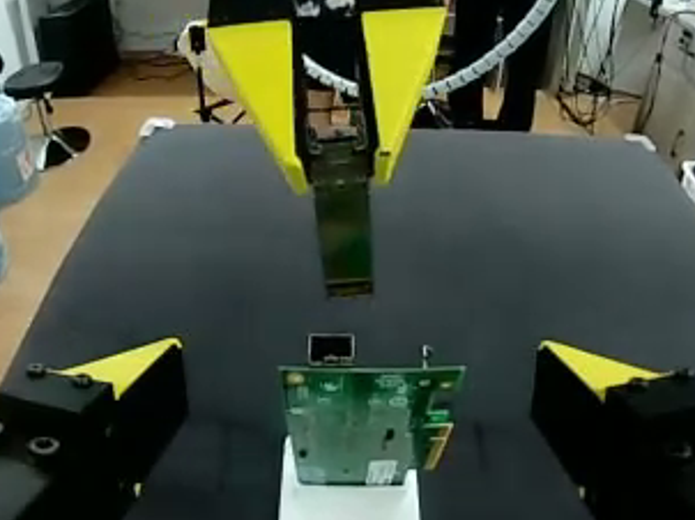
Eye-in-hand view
Prompt: whether pixel (x=562, y=26) is farther from the viewer than pixel (x=60, y=226)
Answer yes or no.
Response: yes

Prompt: distance from the port near (x=332, y=346) to the green card near (x=367, y=424) (cm)?
Response: about 5 centimeters

Prompt: Relative to the camera, is the port near (x=332, y=346) nearer than the optical module near (x=339, y=226)? Answer yes or no.
Response: no

